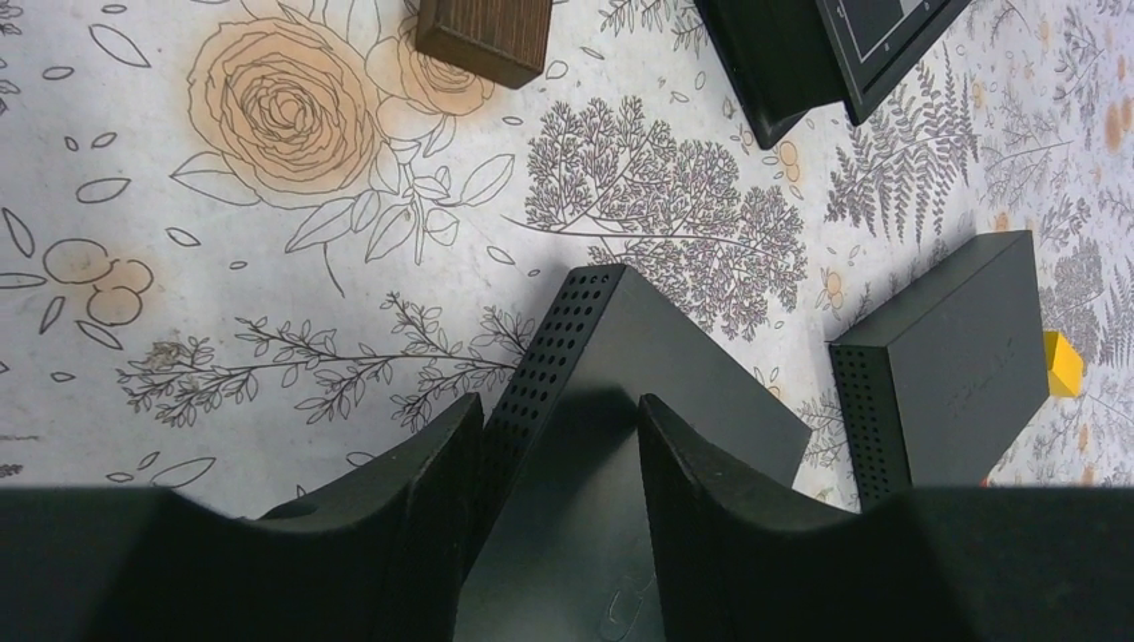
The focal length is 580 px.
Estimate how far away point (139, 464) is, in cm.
11.2
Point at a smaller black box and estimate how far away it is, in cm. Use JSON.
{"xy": [939, 364], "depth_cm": 24.7}
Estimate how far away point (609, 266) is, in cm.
15.5
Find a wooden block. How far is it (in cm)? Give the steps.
Location: (482, 34)
Opposite edges: (416, 44), (546, 44)
Apparent size = 546 - 416 = 130 px
Physical size ≈ 3.2 cm
Distance from the camera = focal length * physical size / apparent size = 580 * 3.2 / 130 = 14.3 cm
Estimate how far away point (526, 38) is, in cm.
14.2
